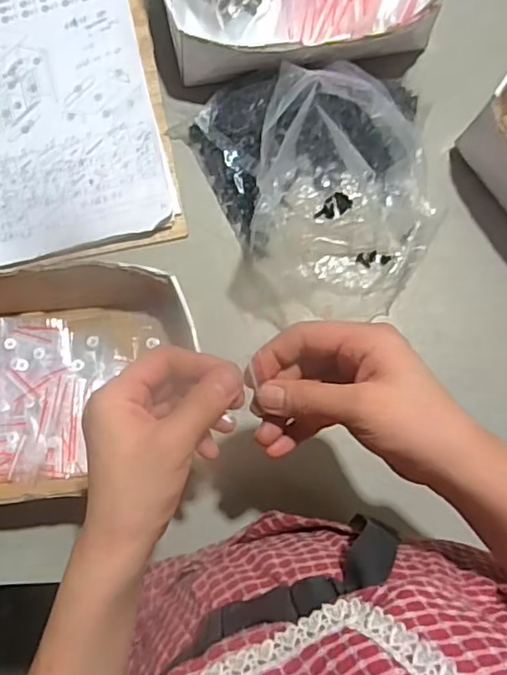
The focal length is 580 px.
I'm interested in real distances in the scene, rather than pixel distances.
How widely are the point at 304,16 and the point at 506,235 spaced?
0.264m

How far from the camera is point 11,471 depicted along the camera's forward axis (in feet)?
1.538

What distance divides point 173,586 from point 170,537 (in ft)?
0.305

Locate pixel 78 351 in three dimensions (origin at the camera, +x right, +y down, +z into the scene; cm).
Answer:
(-15.8, 1.5, 50.7)

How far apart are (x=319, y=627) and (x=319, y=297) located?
308mm

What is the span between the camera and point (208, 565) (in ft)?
1.274

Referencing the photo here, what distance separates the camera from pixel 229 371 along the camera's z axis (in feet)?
1.168

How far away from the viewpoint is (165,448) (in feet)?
1.024

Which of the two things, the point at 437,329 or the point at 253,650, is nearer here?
the point at 253,650

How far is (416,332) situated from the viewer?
1.768 feet

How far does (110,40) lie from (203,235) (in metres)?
0.213

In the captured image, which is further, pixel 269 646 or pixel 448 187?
pixel 448 187

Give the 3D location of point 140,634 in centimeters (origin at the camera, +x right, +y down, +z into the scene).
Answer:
(-7.9, 20.8, 38.4)

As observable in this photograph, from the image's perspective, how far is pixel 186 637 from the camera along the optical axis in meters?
0.357

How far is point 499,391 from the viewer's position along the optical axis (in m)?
0.539

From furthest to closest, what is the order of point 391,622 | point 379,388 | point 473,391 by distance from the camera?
point 473,391, point 379,388, point 391,622

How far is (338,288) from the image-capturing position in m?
0.528

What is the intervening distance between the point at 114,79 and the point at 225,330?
26.2cm

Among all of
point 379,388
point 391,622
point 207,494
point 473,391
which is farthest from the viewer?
point 473,391

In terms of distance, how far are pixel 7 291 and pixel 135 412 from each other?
0.221m

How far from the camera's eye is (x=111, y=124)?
55.2 cm

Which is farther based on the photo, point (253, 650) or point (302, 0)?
point (302, 0)

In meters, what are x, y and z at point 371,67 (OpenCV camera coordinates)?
(0.108, -0.252, 0.590)
